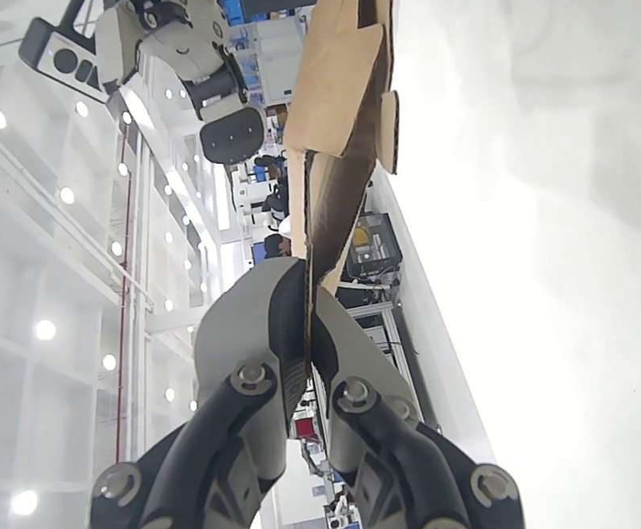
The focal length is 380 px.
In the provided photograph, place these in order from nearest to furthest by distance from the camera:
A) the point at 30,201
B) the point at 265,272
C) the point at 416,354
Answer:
the point at 265,272
the point at 416,354
the point at 30,201

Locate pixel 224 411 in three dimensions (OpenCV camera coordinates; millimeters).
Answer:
(-21, 32, 80)

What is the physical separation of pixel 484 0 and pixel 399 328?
3.274 meters

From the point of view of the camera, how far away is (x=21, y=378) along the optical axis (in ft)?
14.196

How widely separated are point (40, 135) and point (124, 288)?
2550 millimetres

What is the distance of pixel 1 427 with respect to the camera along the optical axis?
3985 millimetres

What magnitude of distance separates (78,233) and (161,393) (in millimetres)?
2799

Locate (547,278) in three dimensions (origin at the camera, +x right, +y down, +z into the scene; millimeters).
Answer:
(203, 12, 343)

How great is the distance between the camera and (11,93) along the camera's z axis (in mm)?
5157

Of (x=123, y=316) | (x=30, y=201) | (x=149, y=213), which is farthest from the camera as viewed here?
(x=149, y=213)

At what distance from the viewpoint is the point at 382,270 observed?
3.208 m

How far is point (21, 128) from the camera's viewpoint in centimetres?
515.3

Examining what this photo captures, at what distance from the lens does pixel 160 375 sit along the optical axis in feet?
19.797

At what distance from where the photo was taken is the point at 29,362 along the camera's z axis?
4461 millimetres

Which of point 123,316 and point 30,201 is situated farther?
point 123,316

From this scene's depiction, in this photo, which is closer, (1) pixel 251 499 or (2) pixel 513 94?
(1) pixel 251 499

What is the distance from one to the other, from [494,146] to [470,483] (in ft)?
1.254

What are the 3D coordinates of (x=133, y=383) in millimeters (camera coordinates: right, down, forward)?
(-2779, 1759, 5436)

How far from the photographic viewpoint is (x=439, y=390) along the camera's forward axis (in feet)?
8.900

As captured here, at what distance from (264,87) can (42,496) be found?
606.7 cm

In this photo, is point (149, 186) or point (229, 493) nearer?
point (229, 493)

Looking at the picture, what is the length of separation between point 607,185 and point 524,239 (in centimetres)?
11.1

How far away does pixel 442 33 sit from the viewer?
0.441 metres
